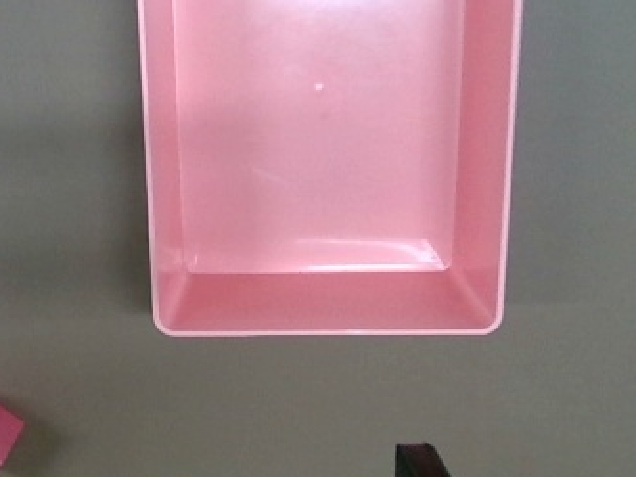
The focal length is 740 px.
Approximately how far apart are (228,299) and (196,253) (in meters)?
0.06

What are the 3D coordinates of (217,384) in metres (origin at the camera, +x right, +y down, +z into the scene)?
(-0.088, 0.125, 0.646)

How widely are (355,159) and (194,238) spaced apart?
14.5cm

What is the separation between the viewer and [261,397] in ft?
2.14

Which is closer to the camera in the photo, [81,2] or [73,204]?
[81,2]

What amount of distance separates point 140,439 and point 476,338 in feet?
1.00

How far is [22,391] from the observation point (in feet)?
2.09

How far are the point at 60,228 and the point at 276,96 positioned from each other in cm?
20.9

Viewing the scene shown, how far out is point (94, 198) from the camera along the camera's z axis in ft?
1.93

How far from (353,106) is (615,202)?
0.22 metres

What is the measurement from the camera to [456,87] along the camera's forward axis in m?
0.57

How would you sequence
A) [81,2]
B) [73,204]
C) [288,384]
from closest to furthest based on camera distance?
[81,2], [73,204], [288,384]

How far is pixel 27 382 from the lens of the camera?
0.64 m

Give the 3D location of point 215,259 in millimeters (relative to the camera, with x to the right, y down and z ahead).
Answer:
(-85, 17, 611)

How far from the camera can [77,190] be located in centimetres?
58.4

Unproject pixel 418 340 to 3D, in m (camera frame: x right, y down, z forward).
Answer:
(0.082, 0.084, 0.643)

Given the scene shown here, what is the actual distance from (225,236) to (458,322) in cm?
19.4

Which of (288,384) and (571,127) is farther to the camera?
(288,384)

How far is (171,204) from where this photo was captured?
55.9cm

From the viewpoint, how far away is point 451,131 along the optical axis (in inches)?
23.07

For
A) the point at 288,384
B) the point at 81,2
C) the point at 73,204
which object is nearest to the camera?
the point at 81,2

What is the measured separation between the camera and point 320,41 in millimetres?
559

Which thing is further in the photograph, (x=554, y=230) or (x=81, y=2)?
(x=554, y=230)
